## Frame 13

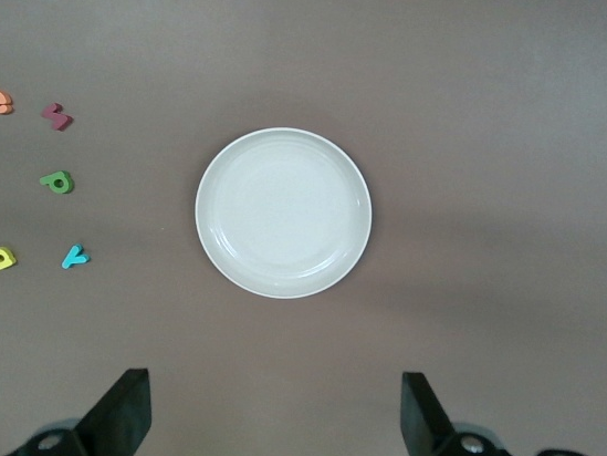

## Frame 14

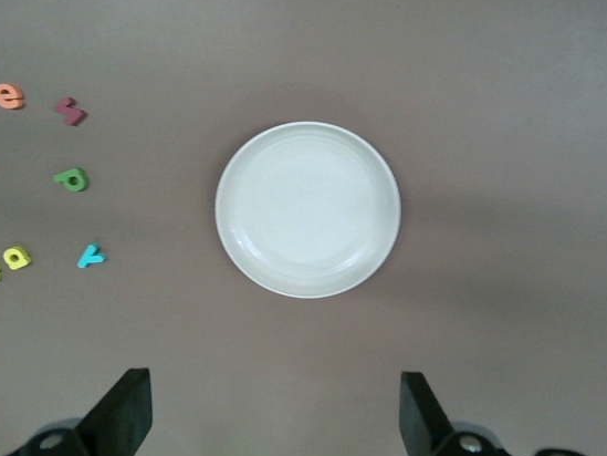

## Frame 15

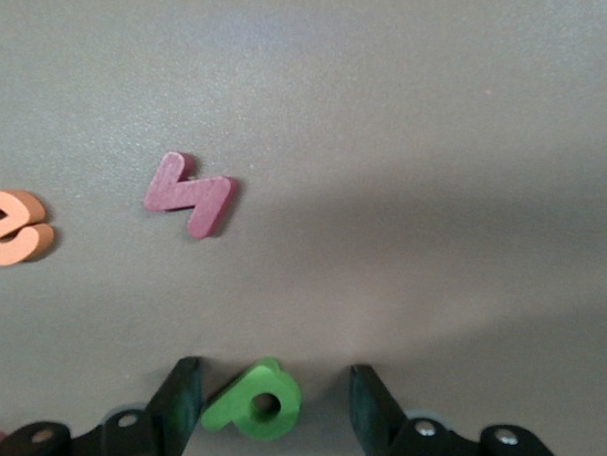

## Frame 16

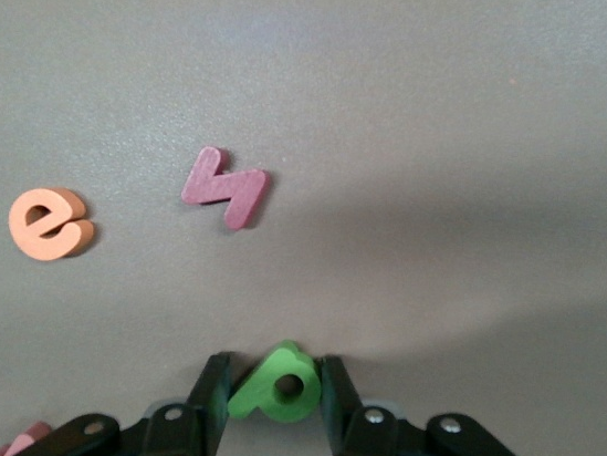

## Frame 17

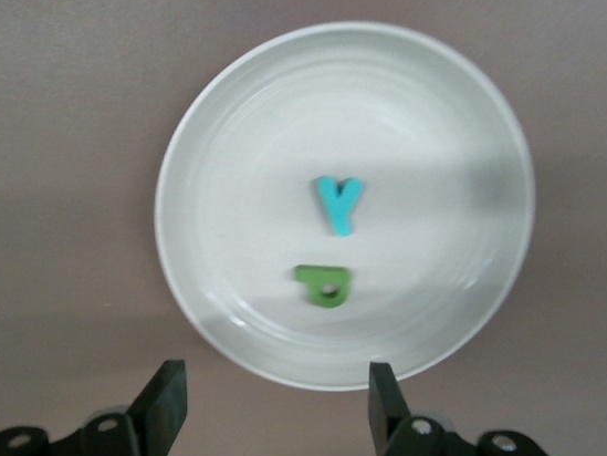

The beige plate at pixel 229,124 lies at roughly twenty-two centimetres from the camera.
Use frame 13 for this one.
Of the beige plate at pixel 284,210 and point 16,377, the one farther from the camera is point 16,377.
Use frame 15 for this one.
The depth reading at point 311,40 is fourteen centimetres.
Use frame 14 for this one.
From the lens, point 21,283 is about fifty-three centimetres away.
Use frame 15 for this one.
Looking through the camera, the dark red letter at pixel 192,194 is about fourteen centimetres away.
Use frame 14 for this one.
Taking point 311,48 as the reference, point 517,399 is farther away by eleven centimetres.
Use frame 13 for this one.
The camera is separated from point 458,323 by fifty-four centimetres.
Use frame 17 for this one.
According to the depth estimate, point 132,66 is twenty-two centimetres from the camera.
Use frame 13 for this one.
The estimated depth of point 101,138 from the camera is forty-nine centimetres.
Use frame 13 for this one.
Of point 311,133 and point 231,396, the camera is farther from point 231,396.
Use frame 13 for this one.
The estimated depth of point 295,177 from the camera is forty-nine centimetres.
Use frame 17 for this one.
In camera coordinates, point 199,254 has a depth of twenty-four centimetres.
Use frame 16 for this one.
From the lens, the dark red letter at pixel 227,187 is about fourteen centimetres away.
